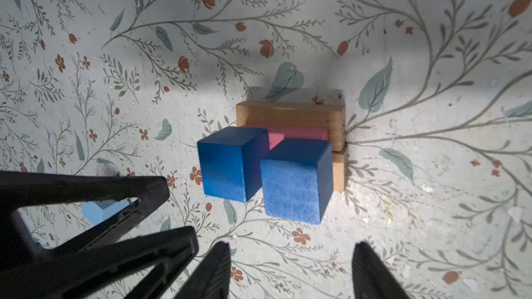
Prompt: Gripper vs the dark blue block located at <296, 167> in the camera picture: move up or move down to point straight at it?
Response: up

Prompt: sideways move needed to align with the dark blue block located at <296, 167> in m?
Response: right: 0.003

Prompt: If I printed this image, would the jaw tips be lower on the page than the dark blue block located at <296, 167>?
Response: yes

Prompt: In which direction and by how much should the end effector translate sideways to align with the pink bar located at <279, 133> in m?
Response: left: 0.006

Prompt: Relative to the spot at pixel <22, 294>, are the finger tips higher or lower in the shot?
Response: higher

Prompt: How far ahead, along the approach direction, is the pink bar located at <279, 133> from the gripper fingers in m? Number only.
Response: 0.069

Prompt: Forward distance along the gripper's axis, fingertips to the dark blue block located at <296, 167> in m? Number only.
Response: 0.031

